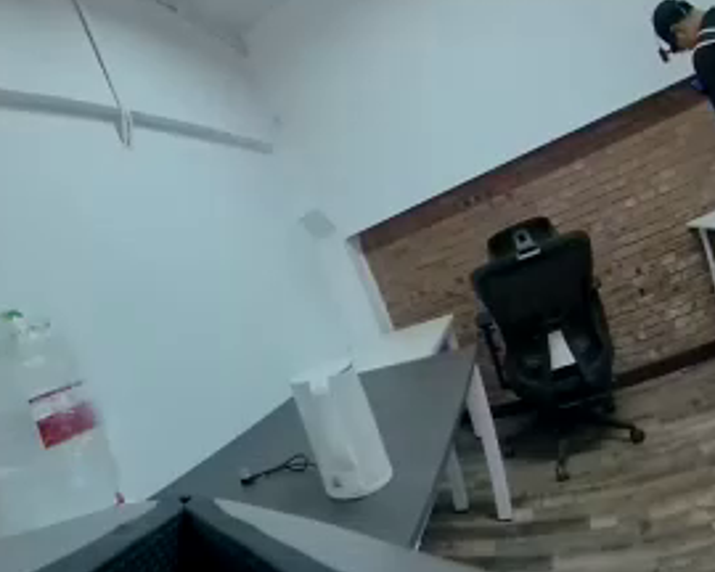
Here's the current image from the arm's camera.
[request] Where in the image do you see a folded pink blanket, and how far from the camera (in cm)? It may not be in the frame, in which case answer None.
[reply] None
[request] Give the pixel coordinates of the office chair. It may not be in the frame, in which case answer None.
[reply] (546, 327)
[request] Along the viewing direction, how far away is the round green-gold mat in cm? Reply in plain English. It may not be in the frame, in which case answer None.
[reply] None
